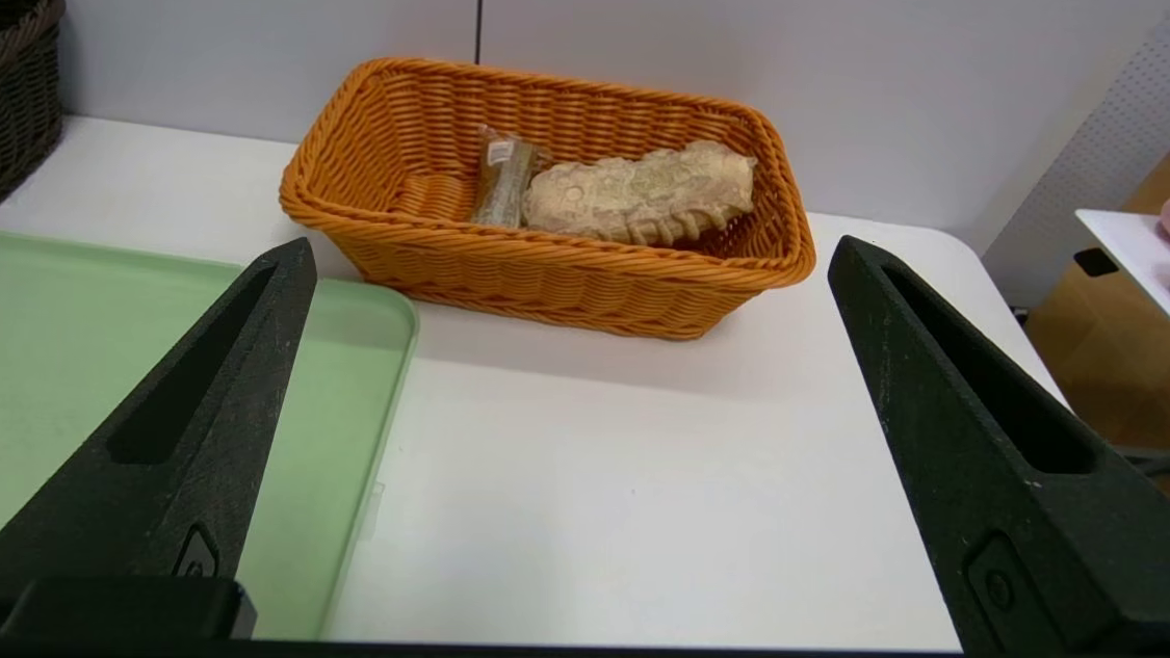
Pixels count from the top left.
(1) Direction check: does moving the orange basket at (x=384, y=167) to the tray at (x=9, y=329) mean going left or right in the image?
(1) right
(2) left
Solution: (2)
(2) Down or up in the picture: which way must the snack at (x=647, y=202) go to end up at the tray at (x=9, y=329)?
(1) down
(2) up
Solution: (1)
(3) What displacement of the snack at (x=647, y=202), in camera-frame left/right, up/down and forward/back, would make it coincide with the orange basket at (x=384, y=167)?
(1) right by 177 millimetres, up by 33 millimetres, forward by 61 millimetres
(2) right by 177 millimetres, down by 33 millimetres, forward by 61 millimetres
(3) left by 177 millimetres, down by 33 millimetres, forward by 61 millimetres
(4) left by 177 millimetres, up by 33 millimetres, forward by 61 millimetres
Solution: (4)
